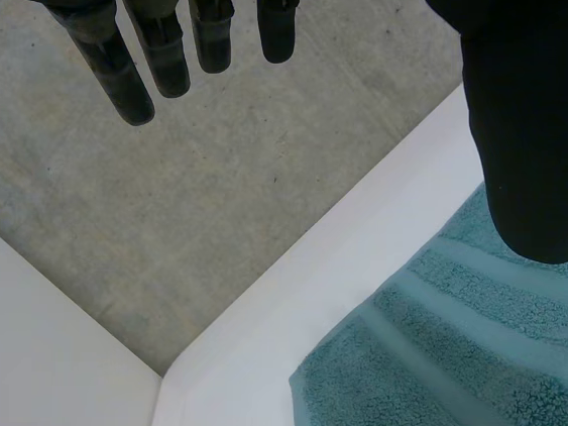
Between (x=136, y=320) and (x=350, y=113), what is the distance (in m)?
0.49

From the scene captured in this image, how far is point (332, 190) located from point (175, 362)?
0.38m

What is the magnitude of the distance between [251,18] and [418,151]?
1.082 ft

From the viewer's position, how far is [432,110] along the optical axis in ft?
2.24

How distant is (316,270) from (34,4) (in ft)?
1.79

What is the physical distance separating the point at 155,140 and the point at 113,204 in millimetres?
118

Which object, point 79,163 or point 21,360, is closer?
point 21,360

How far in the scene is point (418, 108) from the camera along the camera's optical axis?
67.9 cm

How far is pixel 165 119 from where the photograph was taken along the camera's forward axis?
24.01 inches

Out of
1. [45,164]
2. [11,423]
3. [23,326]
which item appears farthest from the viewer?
[45,164]

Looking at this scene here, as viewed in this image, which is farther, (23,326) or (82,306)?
(82,306)

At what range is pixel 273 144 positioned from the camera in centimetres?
64.3

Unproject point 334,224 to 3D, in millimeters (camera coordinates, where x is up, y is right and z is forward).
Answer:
(-18, 77, 604)

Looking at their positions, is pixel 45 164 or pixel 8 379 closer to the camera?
pixel 8 379

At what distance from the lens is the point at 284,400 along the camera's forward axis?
339mm

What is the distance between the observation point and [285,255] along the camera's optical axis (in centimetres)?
65.0

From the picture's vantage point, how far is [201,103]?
2.023 feet

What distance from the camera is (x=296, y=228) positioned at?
666 millimetres

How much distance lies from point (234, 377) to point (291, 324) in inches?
3.39

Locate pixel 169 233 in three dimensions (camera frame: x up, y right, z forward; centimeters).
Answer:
(-3.3, -18.1, 63.2)

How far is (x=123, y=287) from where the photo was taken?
631 millimetres

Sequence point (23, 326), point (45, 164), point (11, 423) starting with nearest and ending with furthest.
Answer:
point (11, 423), point (23, 326), point (45, 164)

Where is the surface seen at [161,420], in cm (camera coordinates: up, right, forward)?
(-26.2, -15.4, 50.0)
